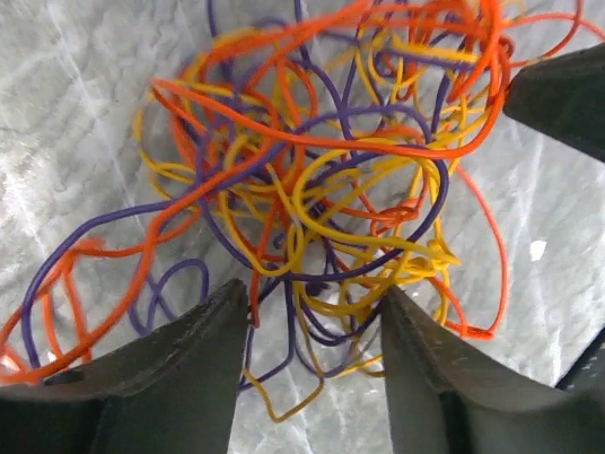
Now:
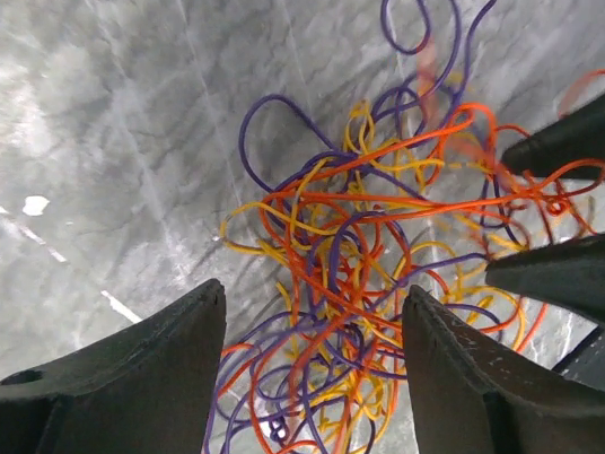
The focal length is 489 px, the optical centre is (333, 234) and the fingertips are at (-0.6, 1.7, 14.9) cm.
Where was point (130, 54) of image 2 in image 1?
out of view
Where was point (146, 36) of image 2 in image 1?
out of view
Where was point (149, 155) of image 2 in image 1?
[11, 155]
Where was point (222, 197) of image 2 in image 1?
[112, 204]
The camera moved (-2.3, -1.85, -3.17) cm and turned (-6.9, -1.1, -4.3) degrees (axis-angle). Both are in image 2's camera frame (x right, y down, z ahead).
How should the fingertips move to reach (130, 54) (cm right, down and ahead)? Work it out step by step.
In image 1: out of view, so can't triangulate
Estimated depth ≈ 15.4 cm
Right of the camera = (x - centre x) · depth / focal length = (130 - 333) · 15.4 / 489 = -6.4 cm
Down from the camera = (y - centre y) · depth / focal length = (54 - 234) · 15.4 / 489 = -5.7 cm
Offset = (right, down, depth) - fingertips = (-6.4, -5.7, 15.4) - (-0.6, 1.7, 14.9) = (-5.8, -7.4, 0.5) cm
If I closed now, would that point be between the fingertips? no
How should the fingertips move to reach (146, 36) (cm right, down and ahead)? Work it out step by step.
In image 1: out of view, so can't triangulate
Estimated depth ≈ 15.4 cm
Right of the camera = (x - centre x) · depth / focal length = (146 - 333) · 15.4 / 489 = -5.9 cm
Down from the camera = (y - centre y) · depth / focal length = (36 - 234) · 15.4 / 489 = -6.2 cm
Offset = (right, down, depth) - fingertips = (-5.9, -6.2, 15.4) - (-0.6, 1.7, 14.9) = (-5.3, -7.9, 0.5) cm
If I closed now, would that point be between the fingertips? no
